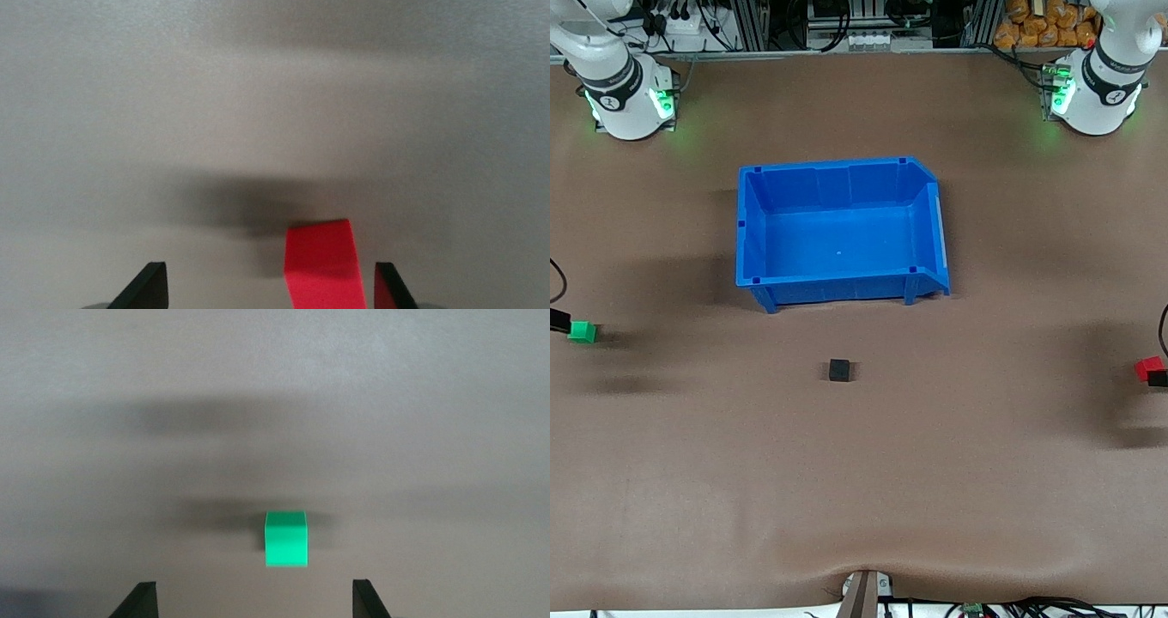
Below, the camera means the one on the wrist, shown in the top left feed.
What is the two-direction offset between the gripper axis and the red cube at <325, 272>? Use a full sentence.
Aligning the claw with the red cube at <325, 272> in the gripper frame takes 2.5 cm to the right and 0.9 cm up.

